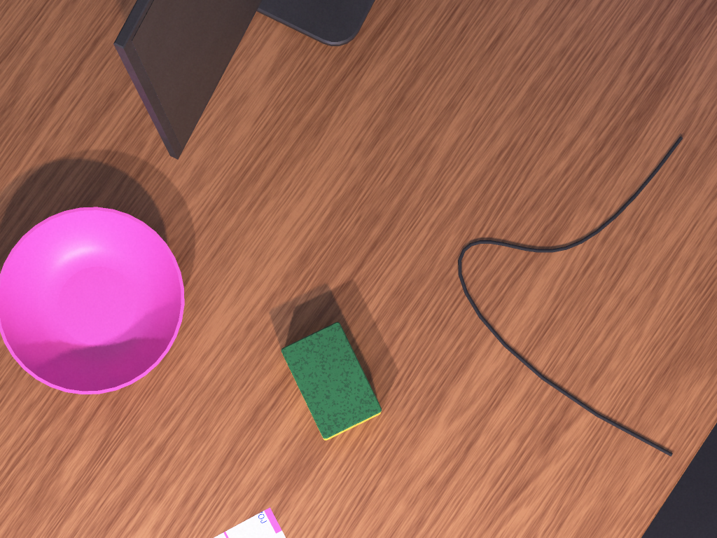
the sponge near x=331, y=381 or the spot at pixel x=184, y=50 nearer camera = the spot at pixel x=184, y=50
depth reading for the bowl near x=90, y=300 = 1.53 m
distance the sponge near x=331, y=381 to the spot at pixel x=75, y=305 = 0.25 m
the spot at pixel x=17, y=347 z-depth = 1.49 m
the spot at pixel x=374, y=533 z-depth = 1.51 m
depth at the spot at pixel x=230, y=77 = 1.57 m
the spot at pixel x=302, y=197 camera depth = 1.55 m
